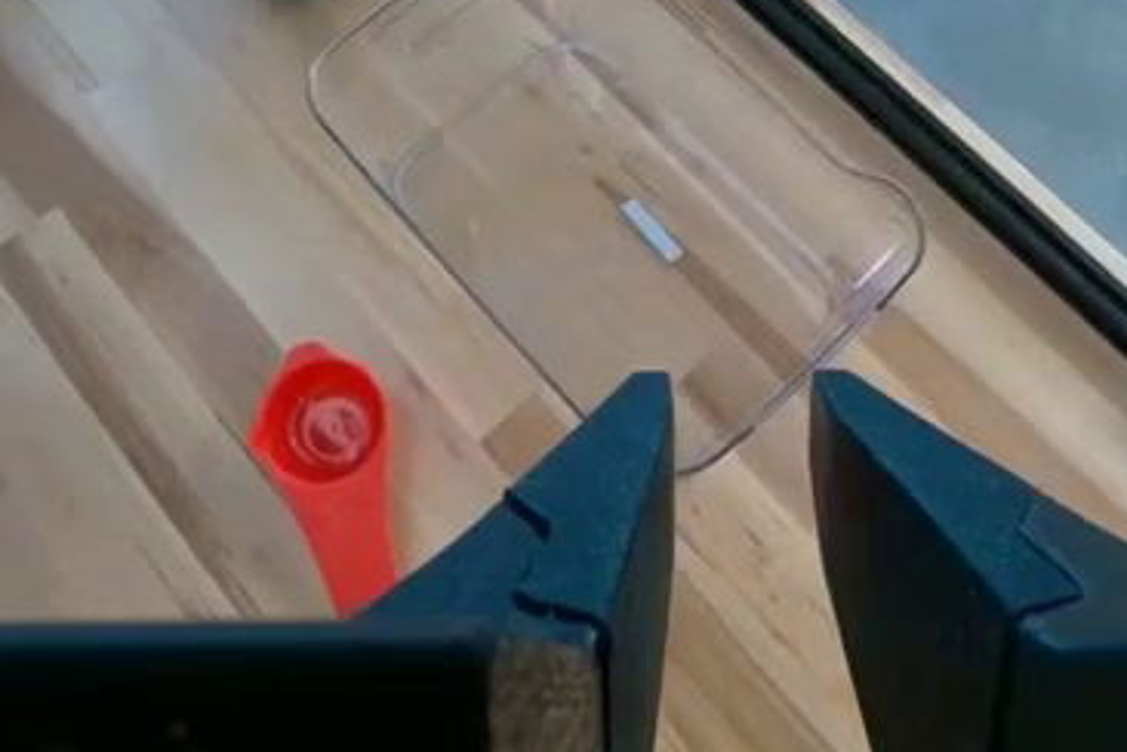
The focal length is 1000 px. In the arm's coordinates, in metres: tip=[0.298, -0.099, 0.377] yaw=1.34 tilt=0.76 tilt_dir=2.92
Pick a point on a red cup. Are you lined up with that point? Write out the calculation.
Red cup: at (321, 411)
Where the gripper would land, going straight down: (686, 607)
Offset right in the image: about -0.177 m
Offset up in the image: about 0.088 m
Image right, in the arm's axes = (cos(yaw), sin(yaw)) = (cos(1.34), sin(1.34)) = (0.229, 0.973)
Image up, in the arm's axes = (-sin(yaw), cos(yaw)) = (-0.973, 0.229)
Move = offset right * image right + offset up * image up = -0.177 * (0.229, 0.973) + 0.088 * (-0.973, 0.229) = (-0.126, -0.152) m
Target = tip + move = (0.298, -0.099) + (-0.126, -0.152) = (0.172, -0.251) m
Distance to move = sqrt((-0.126)^2 + (-0.152)^2) = 0.197 m
Lined up (within 0.02 m)? 0.197 >= 0.02, so no
